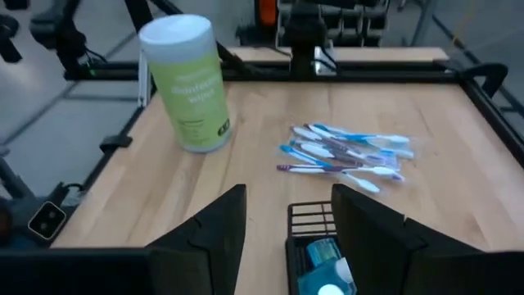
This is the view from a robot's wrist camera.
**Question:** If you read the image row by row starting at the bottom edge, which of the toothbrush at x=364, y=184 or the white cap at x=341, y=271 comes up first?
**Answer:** The white cap.

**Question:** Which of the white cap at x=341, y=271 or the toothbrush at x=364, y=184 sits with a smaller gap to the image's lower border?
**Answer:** The white cap.

